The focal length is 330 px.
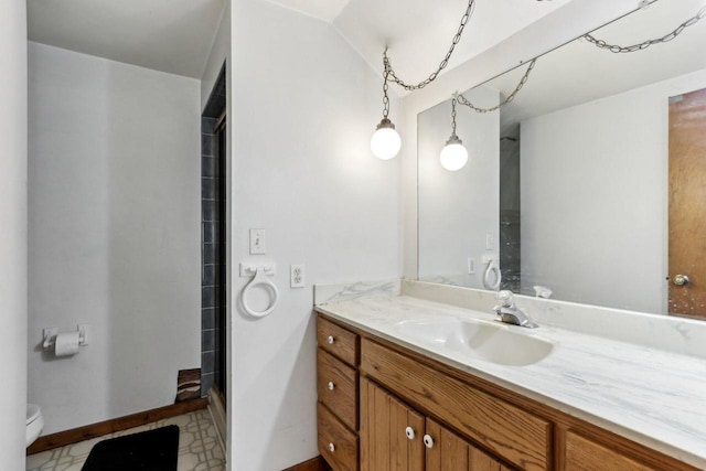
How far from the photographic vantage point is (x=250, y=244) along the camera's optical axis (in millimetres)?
1520

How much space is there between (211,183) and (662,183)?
8.20ft

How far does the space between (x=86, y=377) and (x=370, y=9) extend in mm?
2687

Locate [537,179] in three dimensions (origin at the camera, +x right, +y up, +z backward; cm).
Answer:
(78, 24, -139)

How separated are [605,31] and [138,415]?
3.16 meters

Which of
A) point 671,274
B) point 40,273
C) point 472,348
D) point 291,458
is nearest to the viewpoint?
point 671,274

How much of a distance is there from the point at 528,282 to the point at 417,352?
0.67 meters

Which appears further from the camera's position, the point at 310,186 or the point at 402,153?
the point at 402,153

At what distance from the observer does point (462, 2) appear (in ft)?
4.60

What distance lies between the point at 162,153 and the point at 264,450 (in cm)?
198

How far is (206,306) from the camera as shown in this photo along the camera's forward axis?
241 cm

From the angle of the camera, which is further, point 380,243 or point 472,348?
point 380,243

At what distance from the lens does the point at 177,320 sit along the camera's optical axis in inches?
91.5

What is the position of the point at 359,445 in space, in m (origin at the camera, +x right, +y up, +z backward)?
(0.02, -0.86, -1.34)

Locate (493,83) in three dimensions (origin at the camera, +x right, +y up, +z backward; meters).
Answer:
(0.65, 0.71, -1.52)

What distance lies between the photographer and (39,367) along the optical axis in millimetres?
1944

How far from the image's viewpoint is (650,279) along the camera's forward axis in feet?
3.53

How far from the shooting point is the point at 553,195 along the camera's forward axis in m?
1.33

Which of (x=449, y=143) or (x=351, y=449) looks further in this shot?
(x=449, y=143)

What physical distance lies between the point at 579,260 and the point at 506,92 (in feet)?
2.63

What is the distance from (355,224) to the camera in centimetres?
181

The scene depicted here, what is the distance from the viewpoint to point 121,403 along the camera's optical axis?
2.14 m

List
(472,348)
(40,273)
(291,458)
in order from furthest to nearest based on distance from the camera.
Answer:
(40,273) > (291,458) > (472,348)
